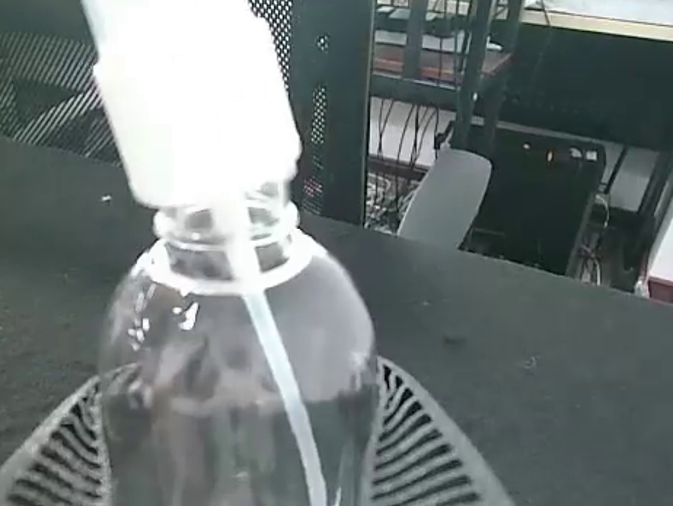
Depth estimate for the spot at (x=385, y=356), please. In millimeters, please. ~362 mm
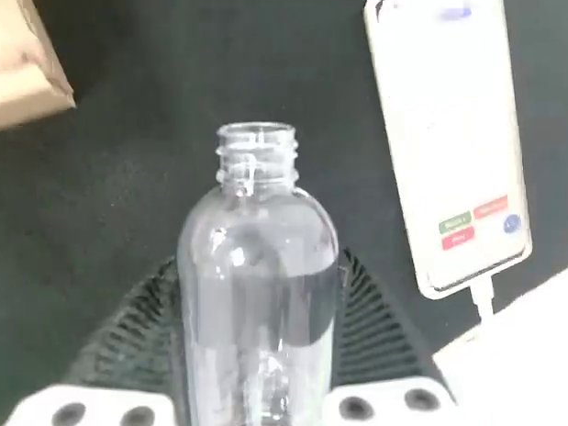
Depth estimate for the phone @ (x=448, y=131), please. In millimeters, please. ~222 mm
